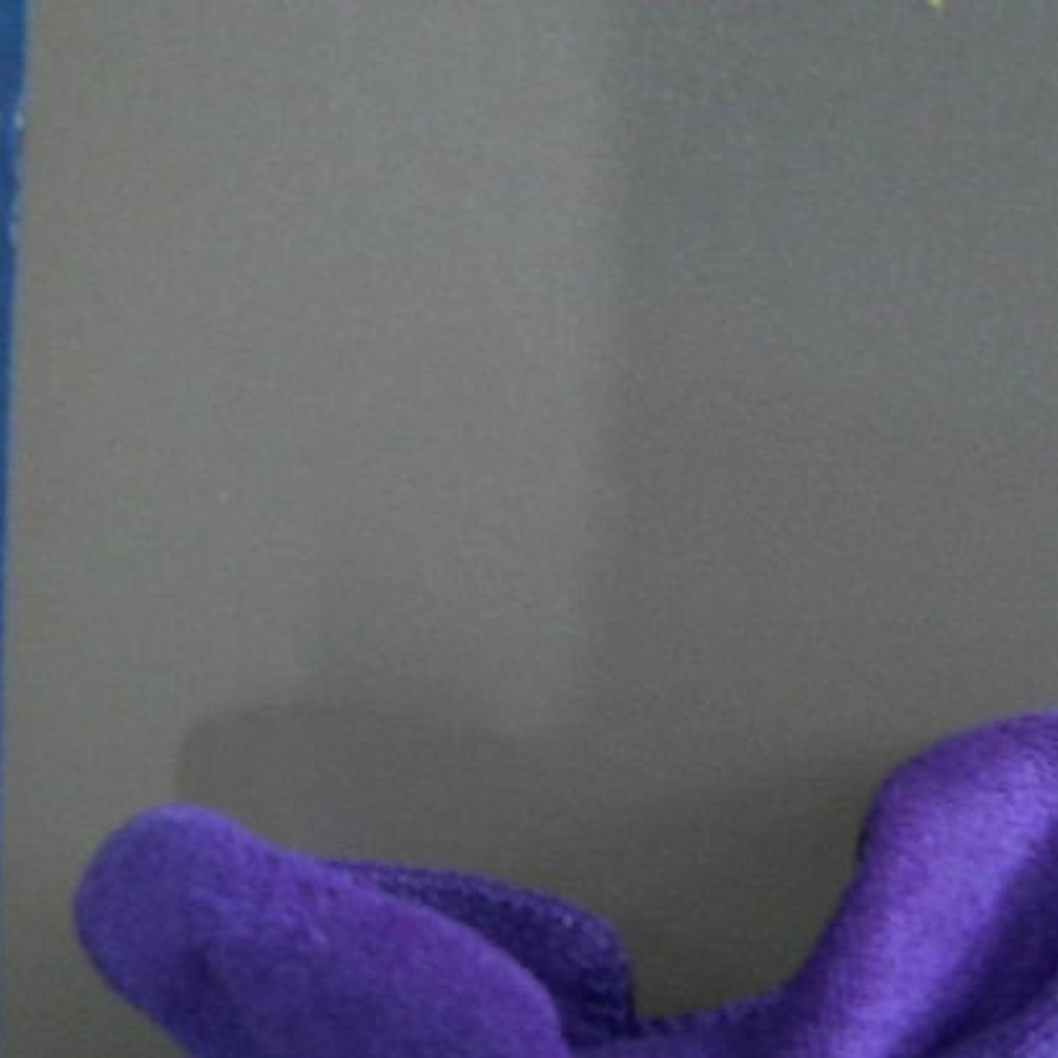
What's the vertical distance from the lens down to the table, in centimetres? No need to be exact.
17 centimeters
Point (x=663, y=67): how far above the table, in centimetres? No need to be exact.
0 centimeters
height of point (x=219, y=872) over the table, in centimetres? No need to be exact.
3 centimeters
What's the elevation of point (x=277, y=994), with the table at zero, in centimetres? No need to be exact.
4 centimeters
